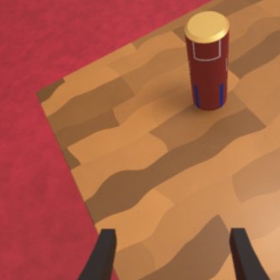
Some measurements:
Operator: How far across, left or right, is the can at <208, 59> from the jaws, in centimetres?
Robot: Right by 4.4 centimetres.
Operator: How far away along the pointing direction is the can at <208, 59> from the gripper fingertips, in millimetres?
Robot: About 295 millimetres.
